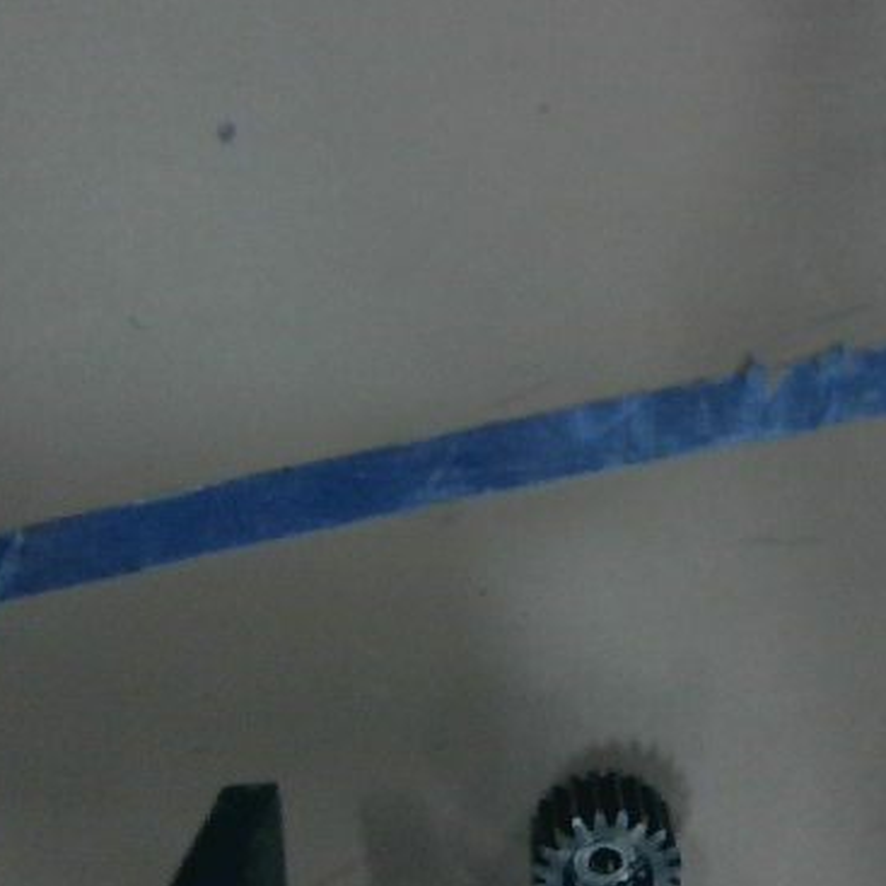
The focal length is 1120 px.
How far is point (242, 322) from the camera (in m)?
0.151
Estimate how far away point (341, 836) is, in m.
0.173
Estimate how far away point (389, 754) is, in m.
0.169
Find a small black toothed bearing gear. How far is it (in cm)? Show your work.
Position in the image: (607, 855)
Endpoints: (532, 854), (677, 854)
Size in pixels = 677 - 532 = 145 px
True size: about 2.2 cm
Distance = focal length * true size / size in pixels = 1120 * 2.2 / 145 = 17.0 cm
